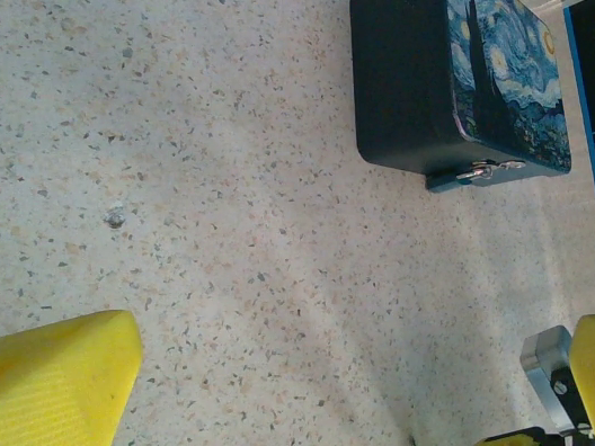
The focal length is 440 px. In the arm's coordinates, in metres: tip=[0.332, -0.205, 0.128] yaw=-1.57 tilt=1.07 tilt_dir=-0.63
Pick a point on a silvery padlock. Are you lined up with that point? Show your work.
Silvery padlock: at (489, 171)
Spot straight below the gripper: (137, 325)
Gap right in the picture ≈ 0.206 m
Gap up in the picture ≈ 0.102 m
Picture right, in the arm's axes = (cos(yaw), sin(yaw)) = (cos(-1.57), sin(-1.57)) = (0.001, -1.000)
Picture up, in the arm's axes = (-sin(yaw), cos(yaw)) = (1.000, 0.001)
Move = gap right × picture right + gap up × picture up = 0.206 × (0.001, -1.000) + 0.102 × (1.000, 0.001) = (0.102, -0.206) m
Goal = tip + move = (0.332, -0.205) + (0.102, -0.206) = (0.434, -0.411) m
Distance to move = √(0.102² + (-0.206)²) = 0.230 m
Lined up (within 0.02 m)? 0.230 ≥ 0.02, so no
